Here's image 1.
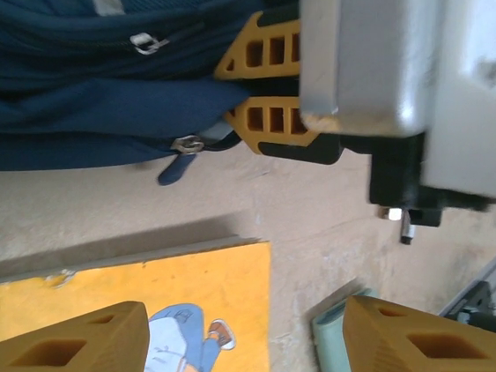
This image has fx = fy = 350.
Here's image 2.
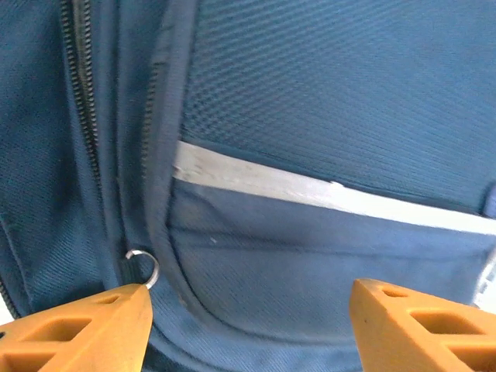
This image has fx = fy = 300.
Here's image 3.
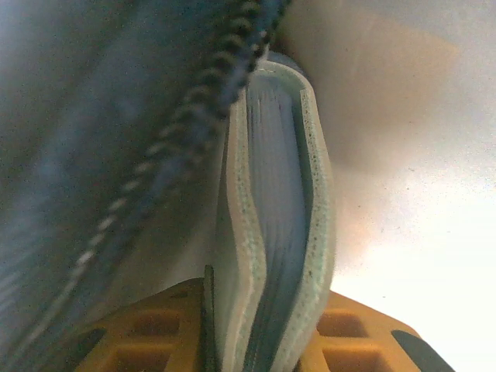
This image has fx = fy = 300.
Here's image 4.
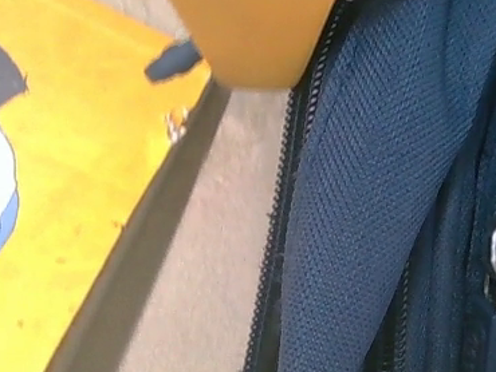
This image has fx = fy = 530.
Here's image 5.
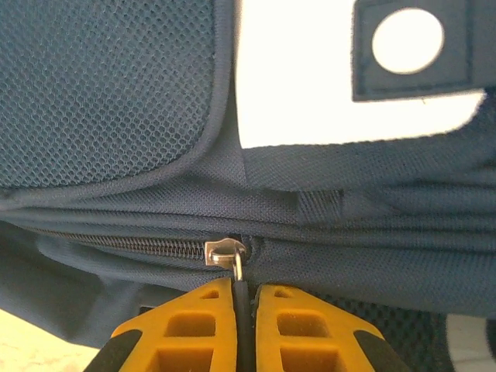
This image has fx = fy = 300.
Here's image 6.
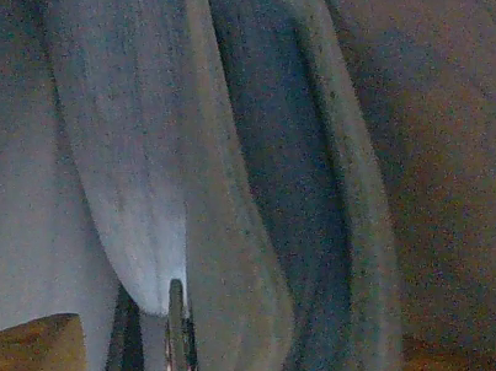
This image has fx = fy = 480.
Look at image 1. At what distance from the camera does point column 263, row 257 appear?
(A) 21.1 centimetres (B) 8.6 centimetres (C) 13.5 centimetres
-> (A)
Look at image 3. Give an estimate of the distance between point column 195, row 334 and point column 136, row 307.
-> 2.0 centimetres
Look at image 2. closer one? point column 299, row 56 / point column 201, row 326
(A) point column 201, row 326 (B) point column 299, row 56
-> (B)
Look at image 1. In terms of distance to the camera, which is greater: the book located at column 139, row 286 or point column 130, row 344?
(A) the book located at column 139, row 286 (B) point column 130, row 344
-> (A)
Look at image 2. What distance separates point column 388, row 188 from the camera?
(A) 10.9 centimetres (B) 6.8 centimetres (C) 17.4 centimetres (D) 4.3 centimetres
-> (A)
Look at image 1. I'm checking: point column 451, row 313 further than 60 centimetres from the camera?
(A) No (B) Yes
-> (A)
